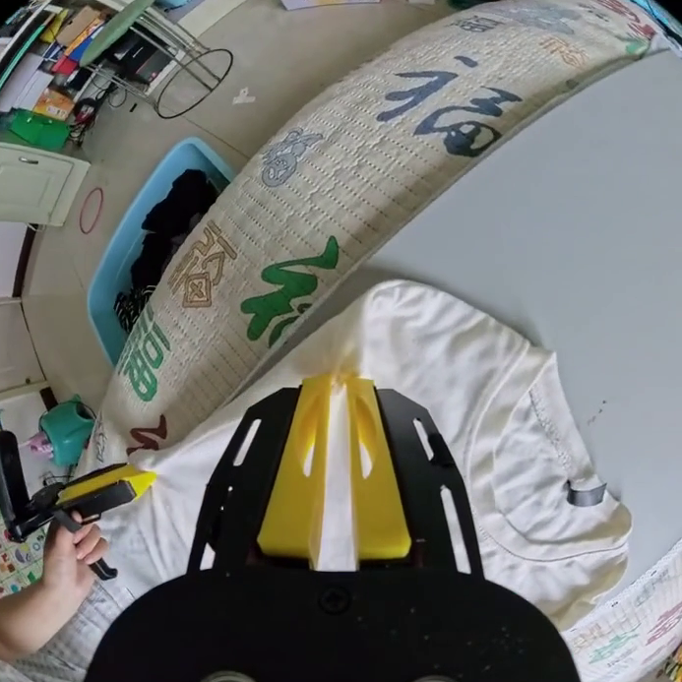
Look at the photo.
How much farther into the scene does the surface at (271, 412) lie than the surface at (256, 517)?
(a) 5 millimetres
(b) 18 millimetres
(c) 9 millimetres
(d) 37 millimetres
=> (d)
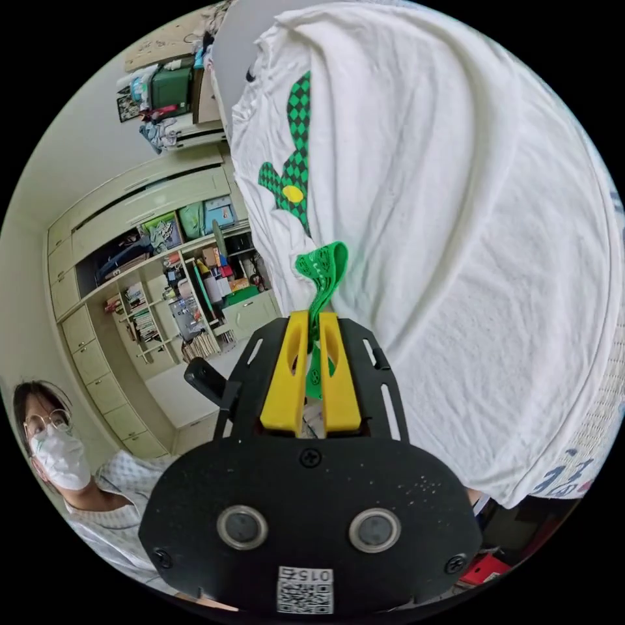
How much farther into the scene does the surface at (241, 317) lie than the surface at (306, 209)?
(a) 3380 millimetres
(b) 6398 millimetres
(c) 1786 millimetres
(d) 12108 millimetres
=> (c)
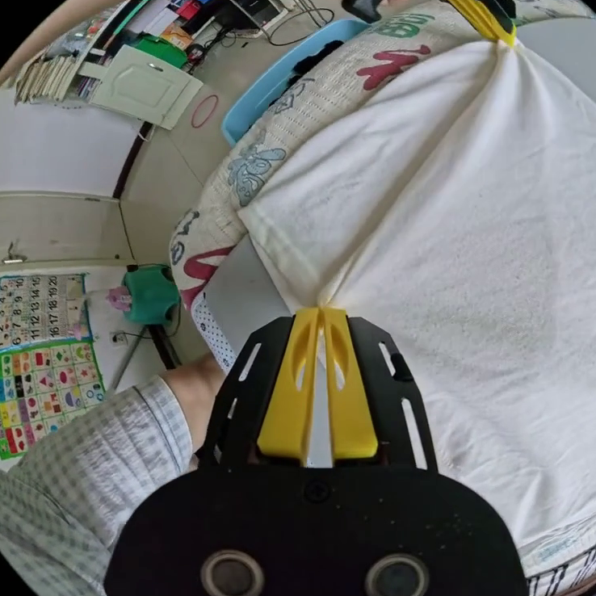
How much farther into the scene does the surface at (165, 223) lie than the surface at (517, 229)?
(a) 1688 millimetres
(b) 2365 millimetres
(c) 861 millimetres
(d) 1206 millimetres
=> (d)
